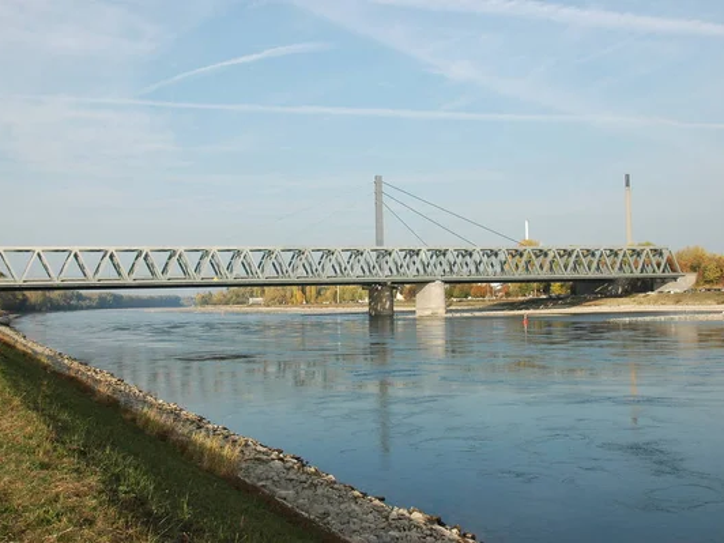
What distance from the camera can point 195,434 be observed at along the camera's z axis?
1891 centimetres

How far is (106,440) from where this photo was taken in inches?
528

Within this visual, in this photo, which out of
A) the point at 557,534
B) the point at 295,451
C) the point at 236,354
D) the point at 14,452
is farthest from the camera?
the point at 236,354

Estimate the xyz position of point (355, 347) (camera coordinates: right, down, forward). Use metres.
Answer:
(-0.48, 6.00, 60.43)

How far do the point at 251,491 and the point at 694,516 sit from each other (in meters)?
8.36

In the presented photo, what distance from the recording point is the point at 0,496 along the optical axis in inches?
340

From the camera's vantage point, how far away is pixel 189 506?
10.0 metres

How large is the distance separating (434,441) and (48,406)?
10.8 meters

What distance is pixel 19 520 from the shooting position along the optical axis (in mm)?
7904

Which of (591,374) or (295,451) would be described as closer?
(295,451)

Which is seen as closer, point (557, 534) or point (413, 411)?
point (557, 534)

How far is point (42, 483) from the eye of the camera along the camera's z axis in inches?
358

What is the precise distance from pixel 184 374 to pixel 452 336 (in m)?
34.3

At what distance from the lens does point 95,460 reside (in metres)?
10.7

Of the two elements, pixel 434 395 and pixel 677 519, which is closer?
pixel 677 519

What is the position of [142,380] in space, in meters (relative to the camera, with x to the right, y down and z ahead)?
(-11.34, 5.63, 39.64)

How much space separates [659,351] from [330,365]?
2095cm

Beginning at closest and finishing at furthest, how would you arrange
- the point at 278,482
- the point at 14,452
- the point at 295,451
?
the point at 14,452 → the point at 278,482 → the point at 295,451

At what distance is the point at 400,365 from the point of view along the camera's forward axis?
1761 inches

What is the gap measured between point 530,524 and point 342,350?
44049mm

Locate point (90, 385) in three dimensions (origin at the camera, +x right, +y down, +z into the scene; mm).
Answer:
(-9736, 4106, 27525)

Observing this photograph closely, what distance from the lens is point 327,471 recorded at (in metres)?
18.5

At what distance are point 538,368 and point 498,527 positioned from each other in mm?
28051
